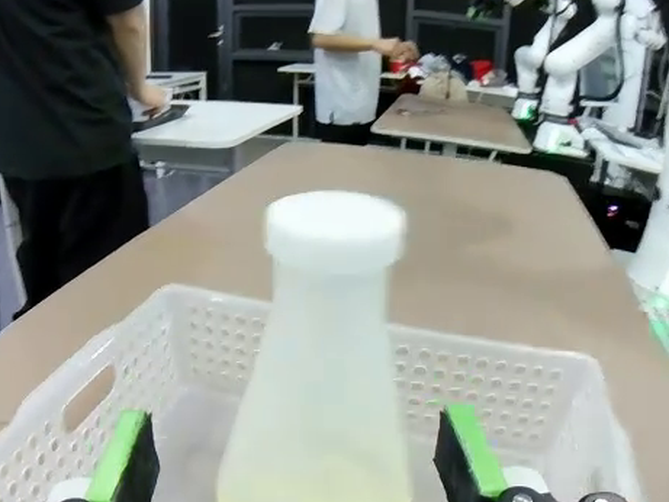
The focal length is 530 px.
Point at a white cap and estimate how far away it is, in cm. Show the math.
Position in the image: (337, 232)
Opposite edges: (267, 232), (405, 232)
Apparent size = 405 − 267 = 138 px
True size ≈ 5.0 cm
Distance = focal length × true size ÷ apparent size = 530 × 5.0 ÷ 138 = 19.2 cm
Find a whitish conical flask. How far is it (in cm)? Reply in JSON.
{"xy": [315, 491], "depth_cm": 20.4}
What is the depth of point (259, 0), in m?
4.593
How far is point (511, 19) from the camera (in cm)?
406.9
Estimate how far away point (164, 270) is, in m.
0.531
